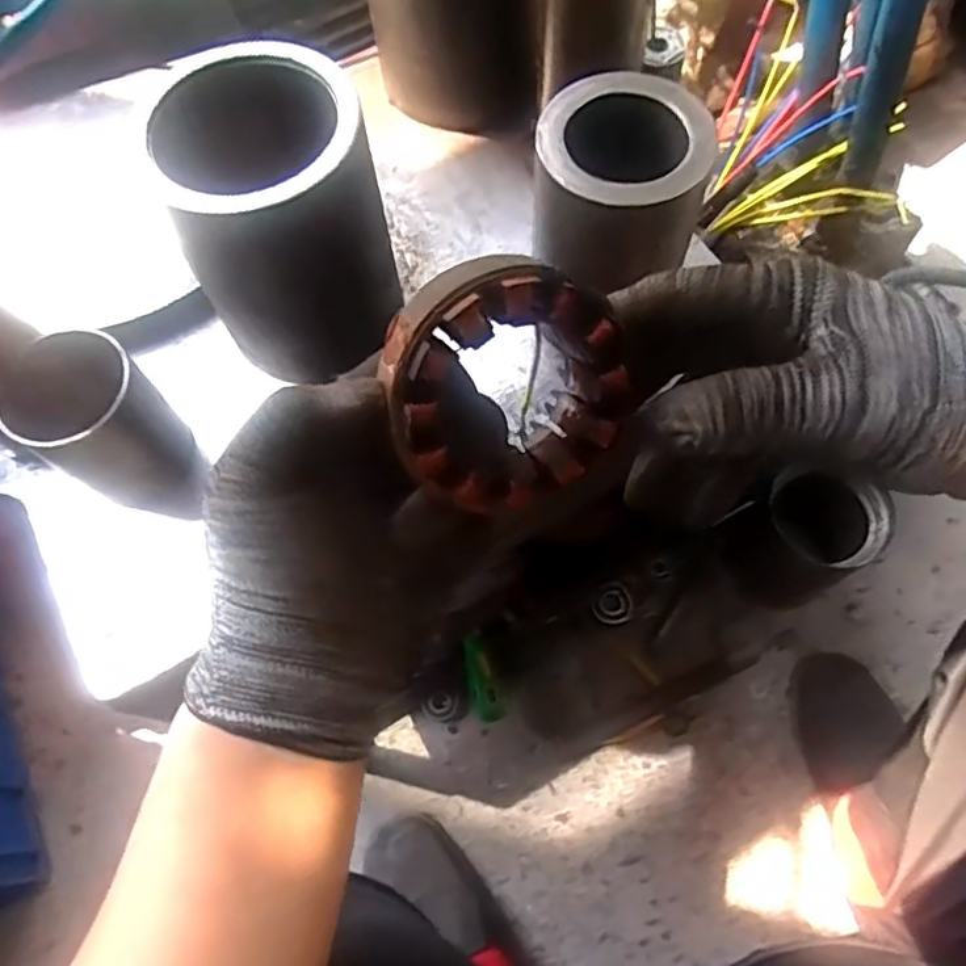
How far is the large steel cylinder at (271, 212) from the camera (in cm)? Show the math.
Opposite edges: (231, 44), (311, 383)
True size ≈ 19.6 cm
Size in the image = √((311 − 231)² + (383 − 44)²) = 348 px
Focal length ≈ 740 px
Distance from the camera = focal length × true size ÷ size in the image = 740 × 19.6 ÷ 348 = 41.7 cm
